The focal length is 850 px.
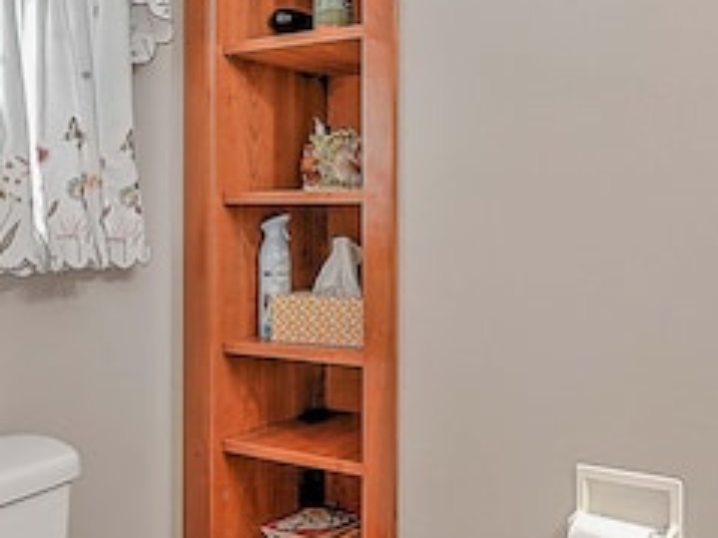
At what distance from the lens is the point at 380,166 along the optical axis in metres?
1.46

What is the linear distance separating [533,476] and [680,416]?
0.87ft

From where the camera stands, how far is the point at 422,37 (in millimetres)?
1413

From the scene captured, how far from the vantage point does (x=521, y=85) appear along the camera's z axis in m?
1.30

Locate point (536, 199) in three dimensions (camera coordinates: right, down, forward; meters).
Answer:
(0.28, -0.11, 1.30)

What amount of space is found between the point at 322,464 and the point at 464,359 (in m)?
0.37

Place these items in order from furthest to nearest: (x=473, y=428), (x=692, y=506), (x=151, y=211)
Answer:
1. (x=151, y=211)
2. (x=473, y=428)
3. (x=692, y=506)

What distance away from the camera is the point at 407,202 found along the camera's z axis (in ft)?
4.76

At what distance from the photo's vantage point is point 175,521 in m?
1.82

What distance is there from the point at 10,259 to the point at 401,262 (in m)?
0.62

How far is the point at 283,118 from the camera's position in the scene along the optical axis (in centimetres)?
187

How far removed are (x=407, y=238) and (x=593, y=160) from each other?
0.36 m

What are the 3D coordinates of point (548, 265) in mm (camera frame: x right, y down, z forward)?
(302, -7, 1296)

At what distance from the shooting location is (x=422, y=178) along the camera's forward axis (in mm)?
1429

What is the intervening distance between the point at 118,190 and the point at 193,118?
222 mm

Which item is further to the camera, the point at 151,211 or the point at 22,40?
the point at 151,211

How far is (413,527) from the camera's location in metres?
1.48

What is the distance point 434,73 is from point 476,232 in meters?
0.28

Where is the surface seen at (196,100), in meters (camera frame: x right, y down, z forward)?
(-0.31, -0.34, 1.72)

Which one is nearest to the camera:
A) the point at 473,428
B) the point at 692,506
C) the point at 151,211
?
the point at 692,506

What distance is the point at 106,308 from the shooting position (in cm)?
170

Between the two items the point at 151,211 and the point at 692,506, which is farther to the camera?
the point at 151,211
